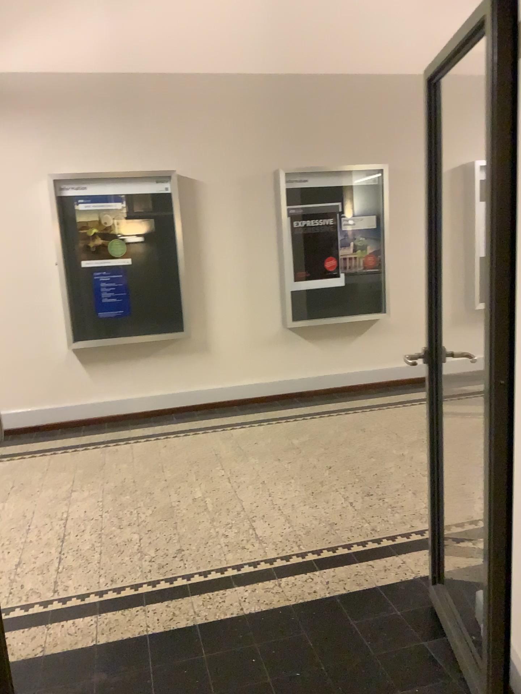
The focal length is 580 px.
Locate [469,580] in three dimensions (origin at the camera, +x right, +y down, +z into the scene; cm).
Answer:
(87, 100, 239)

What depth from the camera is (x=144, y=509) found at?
11.2 ft

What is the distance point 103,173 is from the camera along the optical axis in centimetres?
499

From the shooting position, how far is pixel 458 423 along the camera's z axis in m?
3.43

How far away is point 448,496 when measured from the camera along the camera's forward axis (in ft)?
9.77

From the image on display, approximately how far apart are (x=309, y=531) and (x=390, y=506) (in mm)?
541

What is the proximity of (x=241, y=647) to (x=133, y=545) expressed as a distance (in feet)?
3.28

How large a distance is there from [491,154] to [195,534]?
239 centimetres

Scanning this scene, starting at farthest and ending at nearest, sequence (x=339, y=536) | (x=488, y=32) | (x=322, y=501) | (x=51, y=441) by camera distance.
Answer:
(x=51, y=441) > (x=322, y=501) > (x=339, y=536) > (x=488, y=32)

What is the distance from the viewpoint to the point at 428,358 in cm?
226

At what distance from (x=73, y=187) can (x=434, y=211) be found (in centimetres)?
373

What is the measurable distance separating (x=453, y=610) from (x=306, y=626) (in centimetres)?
57

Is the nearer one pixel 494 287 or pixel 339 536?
pixel 494 287

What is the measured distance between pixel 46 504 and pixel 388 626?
7.29 ft

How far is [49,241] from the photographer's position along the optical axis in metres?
4.93

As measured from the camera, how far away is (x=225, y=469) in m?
3.99

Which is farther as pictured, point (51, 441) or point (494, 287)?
point (51, 441)

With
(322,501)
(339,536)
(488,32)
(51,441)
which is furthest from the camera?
(51,441)

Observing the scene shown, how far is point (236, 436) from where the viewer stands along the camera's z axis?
183 inches

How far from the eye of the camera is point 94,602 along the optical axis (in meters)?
2.52

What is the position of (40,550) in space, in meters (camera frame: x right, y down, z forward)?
(-1.13, 1.09, 2.99)

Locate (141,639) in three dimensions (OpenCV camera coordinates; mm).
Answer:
(-465, 1184, 2273)

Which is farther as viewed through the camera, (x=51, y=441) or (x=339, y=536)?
(x=51, y=441)
